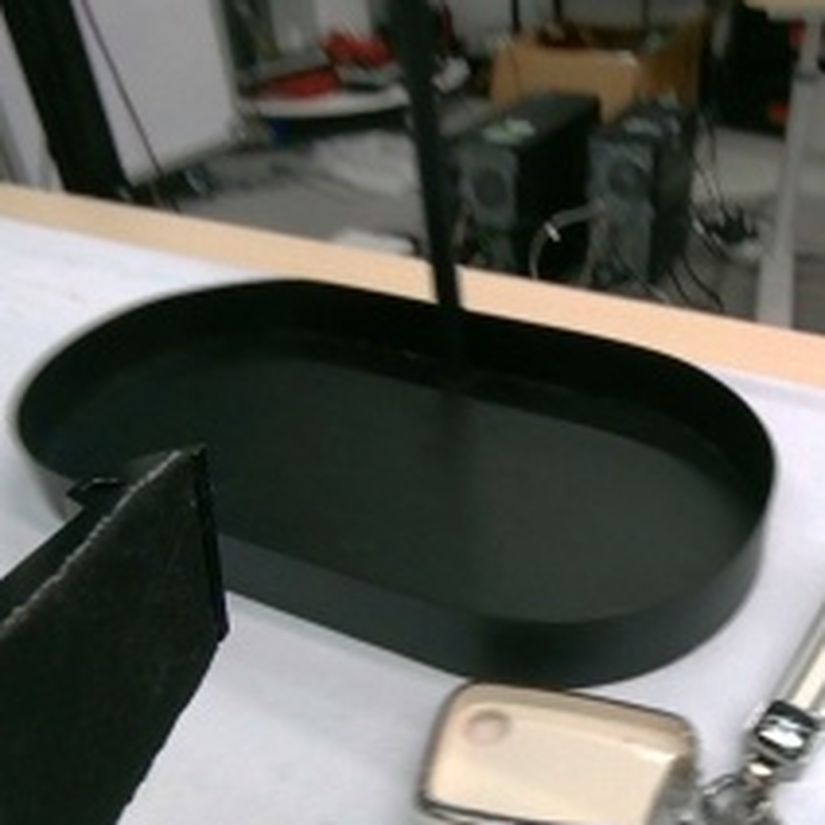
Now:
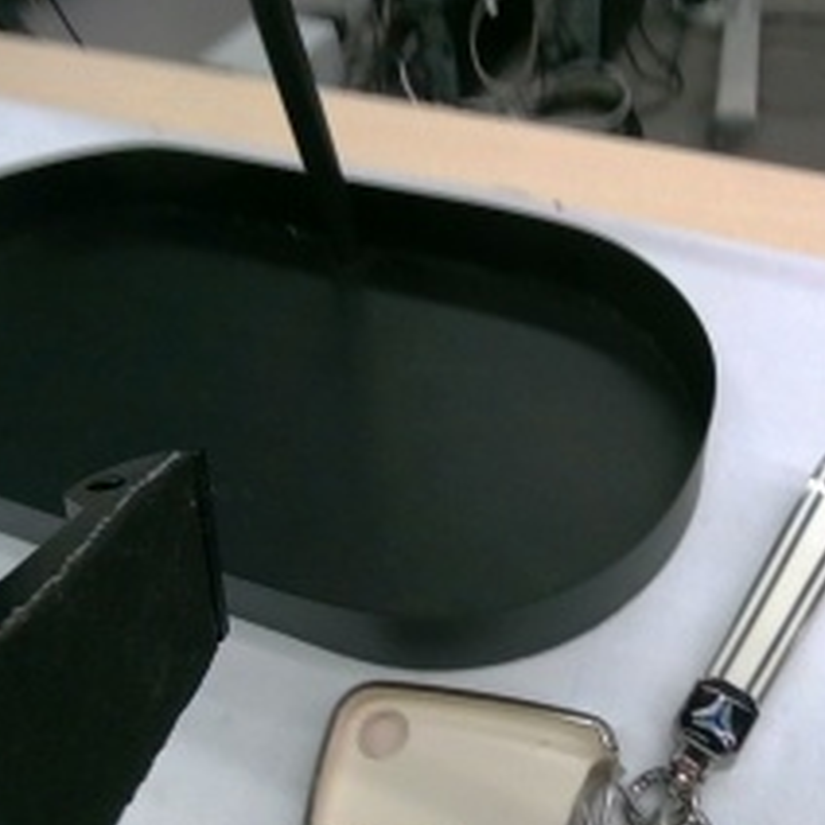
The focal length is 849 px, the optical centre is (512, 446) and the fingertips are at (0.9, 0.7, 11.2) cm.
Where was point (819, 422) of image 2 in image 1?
out of view
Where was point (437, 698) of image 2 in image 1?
[535, 698]
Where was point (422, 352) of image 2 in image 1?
[519, 446]
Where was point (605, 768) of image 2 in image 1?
[685, 765]
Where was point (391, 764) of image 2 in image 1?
[494, 750]
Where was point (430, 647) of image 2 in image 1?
[523, 669]
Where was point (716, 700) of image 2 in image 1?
[783, 718]
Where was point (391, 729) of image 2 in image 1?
[493, 724]
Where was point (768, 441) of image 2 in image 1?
[821, 531]
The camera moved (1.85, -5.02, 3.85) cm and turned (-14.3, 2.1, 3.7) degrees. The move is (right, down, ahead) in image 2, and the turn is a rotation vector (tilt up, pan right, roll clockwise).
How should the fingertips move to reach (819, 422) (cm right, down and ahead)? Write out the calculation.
Match in image 1: out of view, so can't triangulate
Estimated depth ≈ 26.4 cm
Right of the camera = (x − centre x) × depth ÷ focal length = (819 − 512) × 26.4 ÷ 849 = 9.5 cm
Down from the camera = (y − centre y) × depth ÷ focal length = (422 − 446) × 26.4 ÷ 849 = -0.7 cm
From the fingertips = (right, down, depth) − fingertips = (9.5, -0.7, 26.4) − (0.9, 0.7, 11.2) = (8.6, -1.4, 15.2) cm
Would the fingertips close on that exact spot? no
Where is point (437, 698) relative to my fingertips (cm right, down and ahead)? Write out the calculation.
Match in image 1: (535, 698)
Lens distortion: small
With the camera's turn undone = (535, 698) rotated by (14.3, -2.1, -3.7) degrees = (512, 478)
Parallax in y = 478 − 698 = -220 px
Pixels from centre = 478 − 446 = 32 px
Depth = (focal length × move down − pixels from centre × move ahead) ÷ parallax = (849 × (-5.02) − 32 × 3.85) ÷ (-220) = (-4261.98 − 123.2) ÷ (-220) = -4385.18 ÷ (-220) = 19.9 cm
Right of the camera = (x − centre x) × depth ÷ focal length = (437 − 512) × 19.9 ÷ 849 = -1.8 cm
Down from the camera = (y − centre y) × depth ÷ focal length = (698 − 446) × 19.9 ÷ 849 = 5.9 cm
From the fingertips = (right, down, depth) − fingertips = (-1.8, 5.9, 19.9) − (0.9, 0.7, 11.2) = (-2.7, 5.2, 8.7) cm
Would the fingertips close on that exact spot? no
